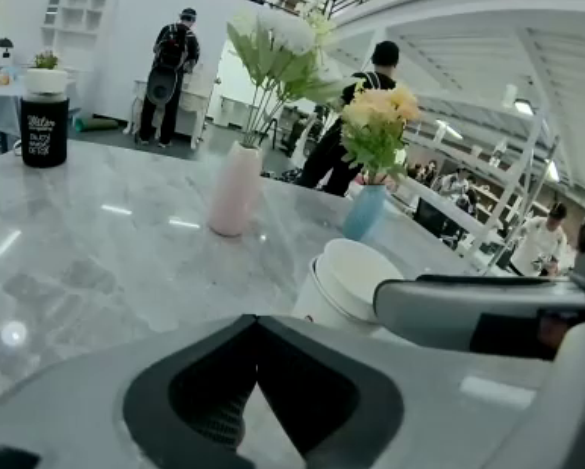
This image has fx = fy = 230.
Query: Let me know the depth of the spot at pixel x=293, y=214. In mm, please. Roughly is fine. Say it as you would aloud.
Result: four hundred sixty millimetres
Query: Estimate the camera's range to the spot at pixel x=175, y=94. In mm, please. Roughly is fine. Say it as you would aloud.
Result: two thousand one hundred sixty-three millimetres
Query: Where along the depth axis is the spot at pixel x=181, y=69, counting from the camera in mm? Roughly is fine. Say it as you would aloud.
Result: one thousand nine hundred fifty-three millimetres
